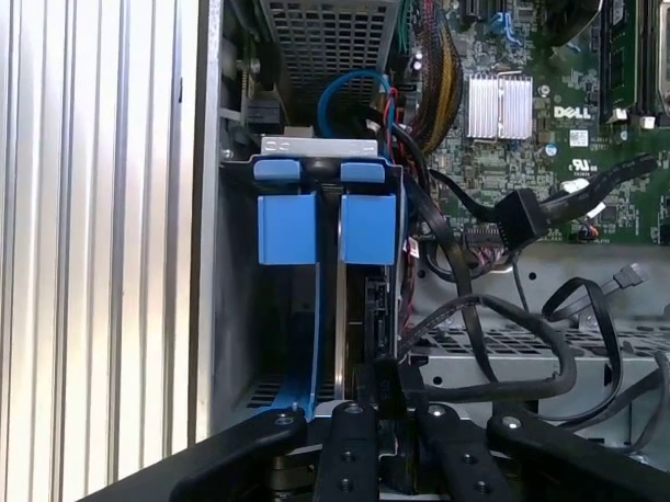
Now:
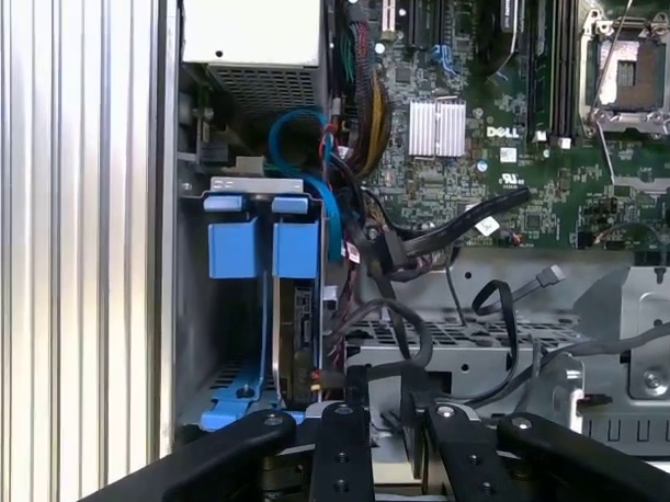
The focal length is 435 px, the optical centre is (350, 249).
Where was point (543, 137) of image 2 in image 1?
[623, 115]
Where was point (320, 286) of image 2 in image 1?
[396, 277]
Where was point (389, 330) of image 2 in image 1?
[451, 338]
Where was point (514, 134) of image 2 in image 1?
[585, 114]
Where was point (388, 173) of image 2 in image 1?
[443, 159]
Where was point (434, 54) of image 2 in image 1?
[495, 24]
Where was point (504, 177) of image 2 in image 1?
[575, 162]
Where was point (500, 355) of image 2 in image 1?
[595, 367]
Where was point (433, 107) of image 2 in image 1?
[495, 84]
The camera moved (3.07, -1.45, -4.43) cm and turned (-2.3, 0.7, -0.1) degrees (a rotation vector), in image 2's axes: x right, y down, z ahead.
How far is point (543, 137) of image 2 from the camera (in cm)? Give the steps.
Same point in image 1: (623, 115)
Lens distortion: small
Without the rotation = (623, 115) rotated by (2.3, -0.7, 0.1) degrees = (619, 97)
Shift in x = 619 - 543 = 76 px
Pixels from centre = 619 - 350 = 269 px
Depth = (focal length * move right - pixels from centre * move ahead) / shift = (435 * 3.07 - 269 * (-4.43)) / 76 = (1335.45 - (-1191.67)) / 76 = 2527.12 / 76 = 33.3 cm
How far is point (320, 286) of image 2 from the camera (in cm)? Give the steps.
Same point in image 1: (396, 277)
Lens distortion: small
Without the rotation = (396, 277) rotated by (2.3, -0.7, 0.1) degrees = (391, 260)
Shift in x = 391 - 320 = 71 px
Pixels from centre = 391 - 350 = 41 px
Depth = (focal length * move right - pixels from centre * move ahead) / shift = (435 * 3.07 - 41 * (-4.43)) / 71 = (1335.45 - (-181.63)) / 71 = 1517.08 / 71 = 21.4 cm
